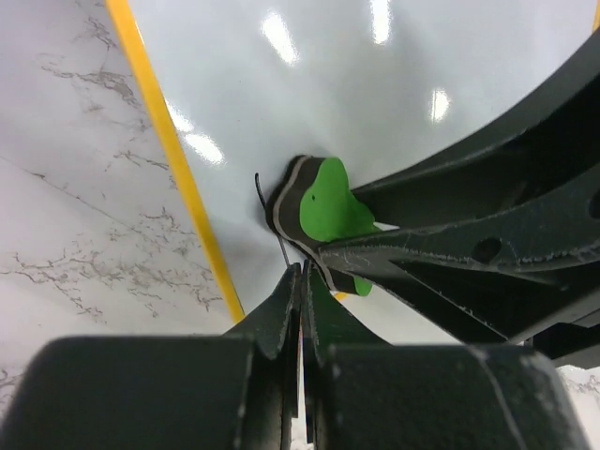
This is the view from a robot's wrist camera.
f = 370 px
> Answer this for the image: the point at (492, 46) closer to the camera than the point at (367, 270)? Reply YES or NO.
NO
> Give me the depth of the point at (184, 277). Roughly is fine.
About 21 cm.
> Range to the point at (318, 130)? Roughly is fine.
The depth is 17 cm.
> What's the spatial distance between the point at (318, 130) and the point at (577, 339)? Roughly is fine.
Around 13 cm, point to point.
> The point at (577, 339) is how far from the camera? Roughly is fine.
Depth: 12 cm.
